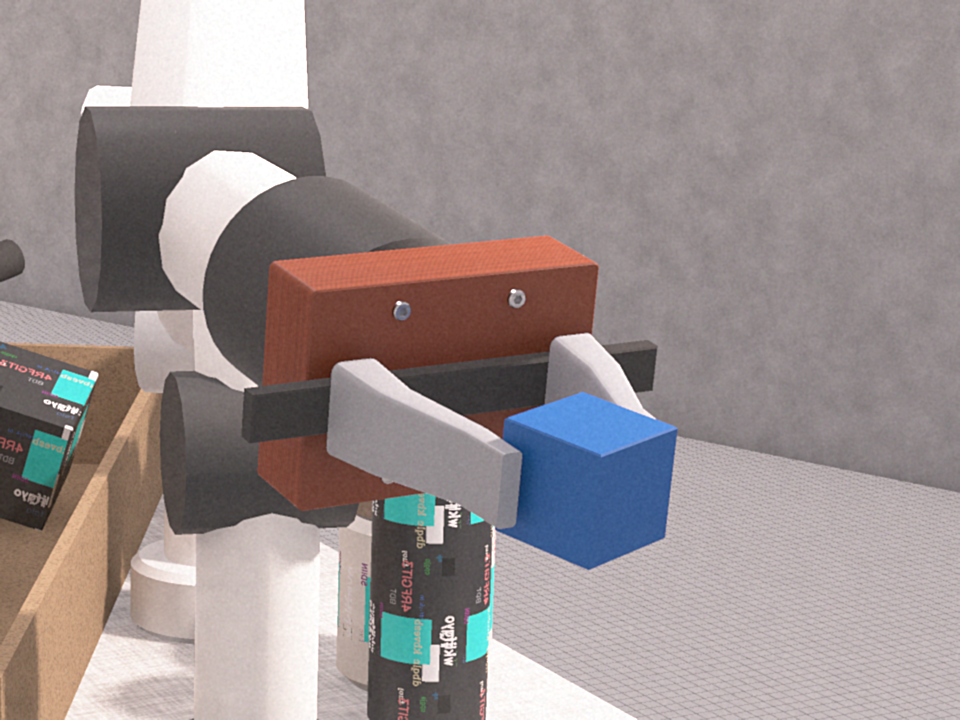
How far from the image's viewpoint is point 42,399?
1.438 meters

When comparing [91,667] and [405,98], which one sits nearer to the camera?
[91,667]

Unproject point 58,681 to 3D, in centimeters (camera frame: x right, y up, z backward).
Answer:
(-18.3, -14.0, -114.7)

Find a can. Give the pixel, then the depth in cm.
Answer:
[428, 610], 113.8 cm

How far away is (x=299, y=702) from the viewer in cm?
103.2

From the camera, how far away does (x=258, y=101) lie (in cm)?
83.2

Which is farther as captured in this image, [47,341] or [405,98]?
[47,341]

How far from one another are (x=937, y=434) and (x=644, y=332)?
0.595 meters

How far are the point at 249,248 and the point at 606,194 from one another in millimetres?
4029

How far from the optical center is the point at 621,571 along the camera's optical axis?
389.1cm

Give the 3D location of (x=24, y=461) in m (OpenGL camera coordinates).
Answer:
(-0.247, -0.055, -1.430)

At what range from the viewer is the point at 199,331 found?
1.016 metres

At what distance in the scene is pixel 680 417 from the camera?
4711 millimetres

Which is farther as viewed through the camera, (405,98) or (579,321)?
(405,98)

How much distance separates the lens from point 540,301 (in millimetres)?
692

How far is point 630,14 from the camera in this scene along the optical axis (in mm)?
4645

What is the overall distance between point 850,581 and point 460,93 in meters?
1.428

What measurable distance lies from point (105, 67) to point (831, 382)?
176.8 cm
